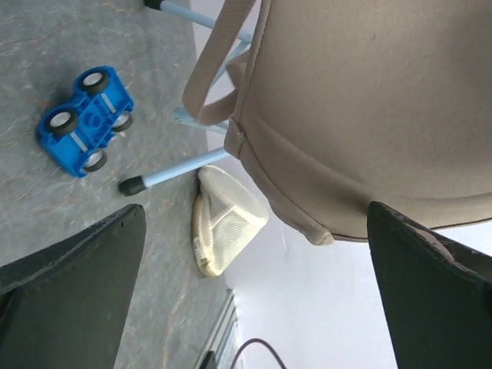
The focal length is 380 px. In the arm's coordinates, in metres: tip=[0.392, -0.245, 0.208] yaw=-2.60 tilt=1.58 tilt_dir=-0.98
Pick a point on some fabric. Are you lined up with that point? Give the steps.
Fabric: at (429, 97)
Spot straight below the gripper: (254, 212)
Error right in the picture ≈ -0.027 m (as if seen from straight overhead; perspective puts the point's pixel right of the landing spot)
Error up in the picture ≈ 0.020 m
Picture right, in the arm's axes = (cos(yaw), sin(yaw)) = (cos(-2.60), sin(-2.60)) = (-0.857, -0.516)
Picture up, in the arm's axes = (-sin(yaw), cos(yaw)) = (0.516, -0.857)
Move = error right × picture right + error up × picture up = -0.027 × (-0.857, -0.516) + 0.020 × (0.516, -0.857) = (0.033, -0.003) m
Target = tip + move = (0.392, -0.245) + (0.033, -0.003) = (0.425, -0.248) m
Distance to move = √(0.033² + (-0.003)²) = 0.033 m
Lined up (within 0.02 m)? 0.033 ≥ 0.02, so no
